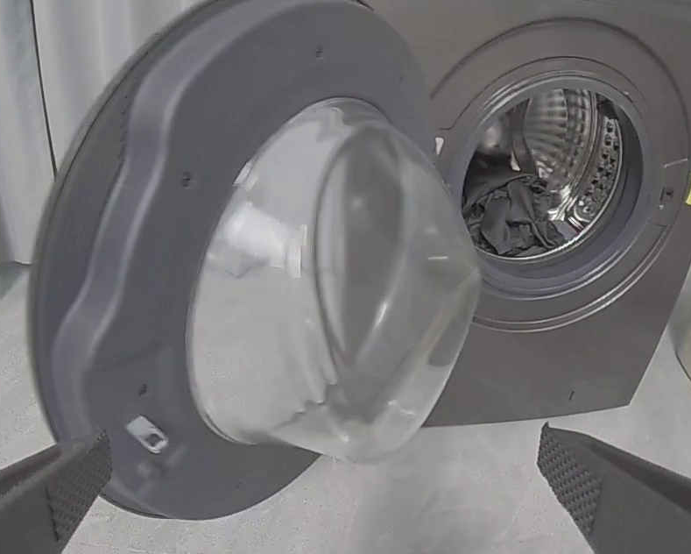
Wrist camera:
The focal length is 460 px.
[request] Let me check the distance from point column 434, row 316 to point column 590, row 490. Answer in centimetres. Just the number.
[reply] 28.4
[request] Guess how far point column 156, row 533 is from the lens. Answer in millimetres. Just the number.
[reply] 622
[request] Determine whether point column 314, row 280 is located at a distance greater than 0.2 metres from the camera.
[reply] yes
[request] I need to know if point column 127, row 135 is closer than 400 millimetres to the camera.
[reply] yes
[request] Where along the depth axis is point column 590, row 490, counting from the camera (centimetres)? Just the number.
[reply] 8.1
